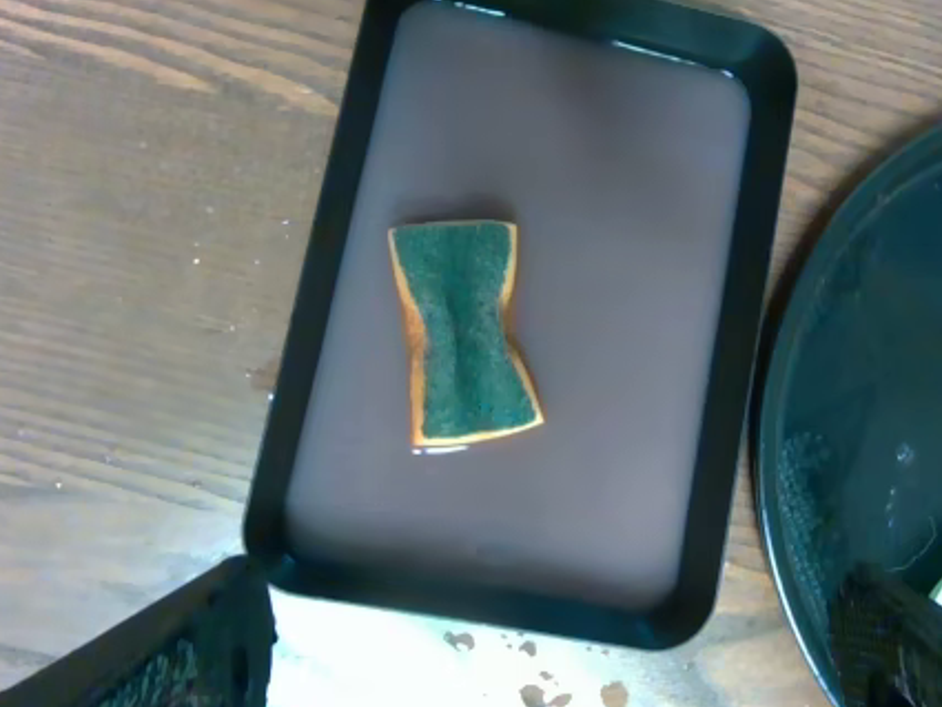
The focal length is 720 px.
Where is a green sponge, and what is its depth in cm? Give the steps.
Position in the image: (464, 337)
Opposite edges: (451, 221), (478, 441)
Span in pixels = √((478 − 451)² + (441 − 221)²) = 222 px
Physical span ≈ 9.2 cm
Distance = focal length × physical span / span in pixels = 720 × 9.2 / 222 = 29.8 cm
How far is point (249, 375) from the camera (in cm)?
31.1
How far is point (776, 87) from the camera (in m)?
0.333
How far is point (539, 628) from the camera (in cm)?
29.8
